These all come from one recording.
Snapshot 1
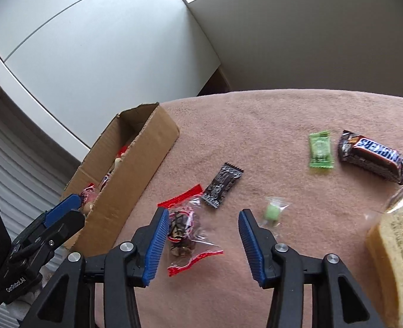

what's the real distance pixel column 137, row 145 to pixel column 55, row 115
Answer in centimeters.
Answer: 26.6 centimeters
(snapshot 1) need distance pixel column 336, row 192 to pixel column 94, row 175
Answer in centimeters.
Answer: 40.7 centimeters
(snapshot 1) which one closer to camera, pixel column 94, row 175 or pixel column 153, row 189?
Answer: Pixel column 153, row 189
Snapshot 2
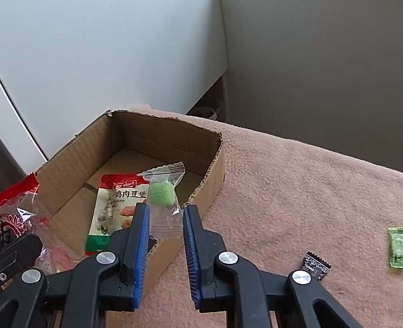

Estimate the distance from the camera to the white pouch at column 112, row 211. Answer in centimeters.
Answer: 23.6 centimeters
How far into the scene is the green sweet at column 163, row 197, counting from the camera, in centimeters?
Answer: 13.3 centimeters
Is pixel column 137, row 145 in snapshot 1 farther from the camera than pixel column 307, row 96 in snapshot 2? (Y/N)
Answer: N
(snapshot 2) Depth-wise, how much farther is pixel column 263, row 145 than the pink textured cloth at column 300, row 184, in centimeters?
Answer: 4.7 centimeters
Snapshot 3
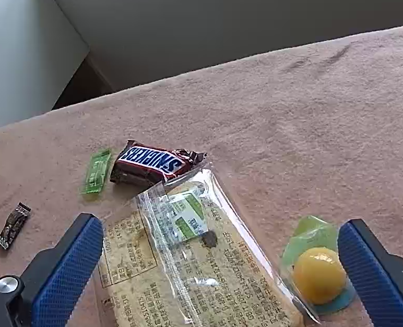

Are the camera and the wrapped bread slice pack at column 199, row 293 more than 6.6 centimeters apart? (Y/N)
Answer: Y
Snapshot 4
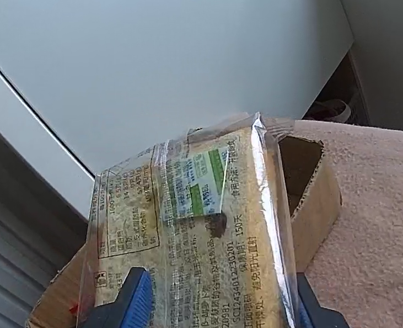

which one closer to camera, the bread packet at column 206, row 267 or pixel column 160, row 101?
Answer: The bread packet at column 206, row 267
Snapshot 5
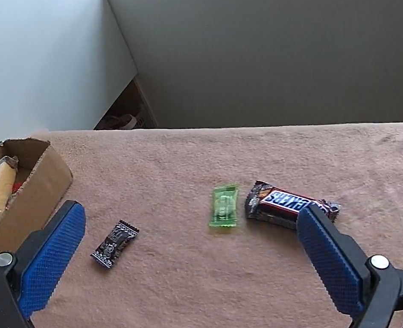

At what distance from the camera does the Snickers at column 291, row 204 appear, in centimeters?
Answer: 21.0 centimeters
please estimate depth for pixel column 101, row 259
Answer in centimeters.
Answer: 23.3 centimeters
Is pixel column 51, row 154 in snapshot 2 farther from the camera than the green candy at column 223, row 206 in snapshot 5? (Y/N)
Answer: Y
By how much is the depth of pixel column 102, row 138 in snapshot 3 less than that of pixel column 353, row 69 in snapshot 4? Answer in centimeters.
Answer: 44.7 centimeters
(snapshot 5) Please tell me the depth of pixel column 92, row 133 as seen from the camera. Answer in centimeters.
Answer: 39.4 centimeters
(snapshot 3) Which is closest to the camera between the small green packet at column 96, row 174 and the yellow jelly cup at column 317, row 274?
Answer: The yellow jelly cup
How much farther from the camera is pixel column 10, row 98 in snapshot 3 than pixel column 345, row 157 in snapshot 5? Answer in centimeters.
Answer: 38.1 centimeters
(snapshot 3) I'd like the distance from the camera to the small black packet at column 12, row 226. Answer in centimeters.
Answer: 27.2 centimeters
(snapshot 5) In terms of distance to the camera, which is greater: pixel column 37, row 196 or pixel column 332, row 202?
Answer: Pixel column 37, row 196
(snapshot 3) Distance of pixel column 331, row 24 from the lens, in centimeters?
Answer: 64.4 centimeters
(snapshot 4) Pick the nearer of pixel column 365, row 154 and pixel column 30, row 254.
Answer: Pixel column 365, row 154
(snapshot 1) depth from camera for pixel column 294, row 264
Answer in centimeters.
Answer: 6.3 centimeters
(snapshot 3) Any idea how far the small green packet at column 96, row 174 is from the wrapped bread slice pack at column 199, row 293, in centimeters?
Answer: 16.7 centimeters
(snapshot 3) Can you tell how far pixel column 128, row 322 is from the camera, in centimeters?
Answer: 13.6 centimeters
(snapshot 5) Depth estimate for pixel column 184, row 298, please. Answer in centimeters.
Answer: 19.8 centimeters
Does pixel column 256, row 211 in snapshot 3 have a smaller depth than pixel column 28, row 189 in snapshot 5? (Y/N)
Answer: Y
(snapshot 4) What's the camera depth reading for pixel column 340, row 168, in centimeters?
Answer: 28.8 centimeters
